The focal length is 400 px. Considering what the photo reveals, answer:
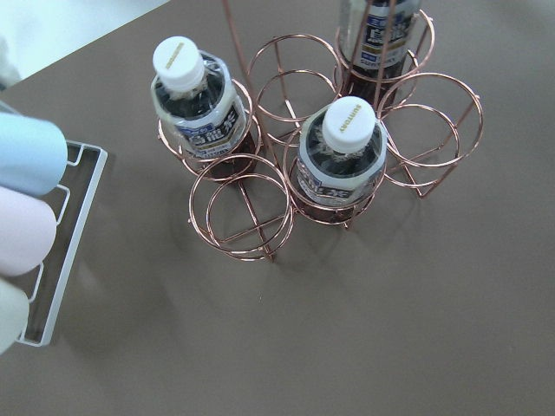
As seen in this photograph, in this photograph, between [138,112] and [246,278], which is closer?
[246,278]

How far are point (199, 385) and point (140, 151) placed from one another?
0.28m

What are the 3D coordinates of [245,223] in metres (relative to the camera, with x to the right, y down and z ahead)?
(-0.037, 0.015, 0.460)

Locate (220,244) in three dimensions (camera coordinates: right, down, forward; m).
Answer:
(-0.065, 0.039, 0.460)

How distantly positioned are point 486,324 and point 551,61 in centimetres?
29.3

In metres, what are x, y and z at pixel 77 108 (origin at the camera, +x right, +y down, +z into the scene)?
(-0.255, -0.129, 0.513)

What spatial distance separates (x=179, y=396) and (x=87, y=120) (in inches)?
13.83

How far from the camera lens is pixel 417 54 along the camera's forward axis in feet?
1.48

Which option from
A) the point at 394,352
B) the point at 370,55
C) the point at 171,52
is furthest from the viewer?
the point at 394,352

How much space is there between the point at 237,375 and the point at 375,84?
335 mm

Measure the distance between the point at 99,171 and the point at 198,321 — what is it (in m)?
0.22

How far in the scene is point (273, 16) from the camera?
493mm

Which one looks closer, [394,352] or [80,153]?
[394,352]

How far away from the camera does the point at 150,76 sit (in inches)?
19.87

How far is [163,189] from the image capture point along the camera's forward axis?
0.48 metres

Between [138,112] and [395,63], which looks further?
[138,112]

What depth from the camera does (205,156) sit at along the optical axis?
0.39m

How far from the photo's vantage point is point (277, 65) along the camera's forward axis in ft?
1.59

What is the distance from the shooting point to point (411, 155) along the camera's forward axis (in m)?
0.44

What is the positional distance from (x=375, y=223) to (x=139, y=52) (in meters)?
0.36

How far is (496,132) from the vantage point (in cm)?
43.5

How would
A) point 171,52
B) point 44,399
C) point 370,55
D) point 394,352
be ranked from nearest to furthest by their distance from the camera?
point 171,52
point 370,55
point 394,352
point 44,399

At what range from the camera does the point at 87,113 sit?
51.0cm
